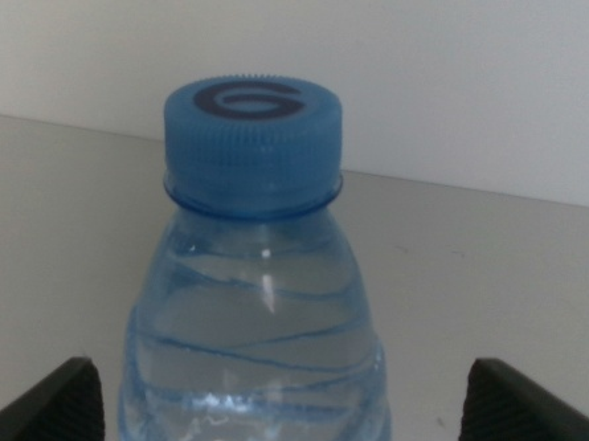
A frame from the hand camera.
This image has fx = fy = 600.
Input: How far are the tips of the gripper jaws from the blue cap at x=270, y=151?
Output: Looks like 12.0 in.
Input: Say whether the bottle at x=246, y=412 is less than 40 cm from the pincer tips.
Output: yes
